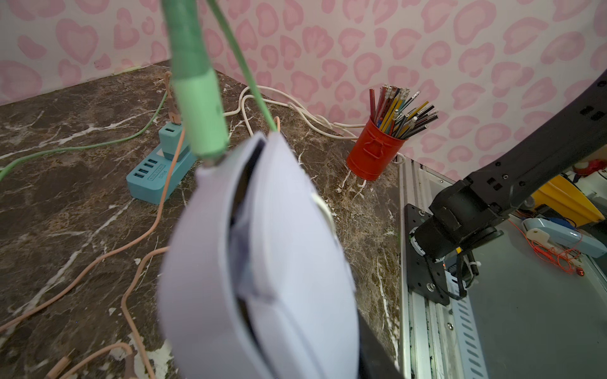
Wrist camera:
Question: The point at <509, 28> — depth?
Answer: Approximately 438 millimetres.

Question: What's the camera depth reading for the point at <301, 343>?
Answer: Approximately 55 millimetres.

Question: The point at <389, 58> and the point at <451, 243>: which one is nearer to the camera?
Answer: The point at <451, 243>.

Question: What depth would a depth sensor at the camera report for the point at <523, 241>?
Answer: Approximately 545 millimetres.

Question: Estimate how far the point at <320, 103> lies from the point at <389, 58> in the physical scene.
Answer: Approximately 214 millimetres.

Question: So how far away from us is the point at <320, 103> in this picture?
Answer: Approximately 665 millimetres.

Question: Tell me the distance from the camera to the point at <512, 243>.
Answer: Approximately 526 millimetres.

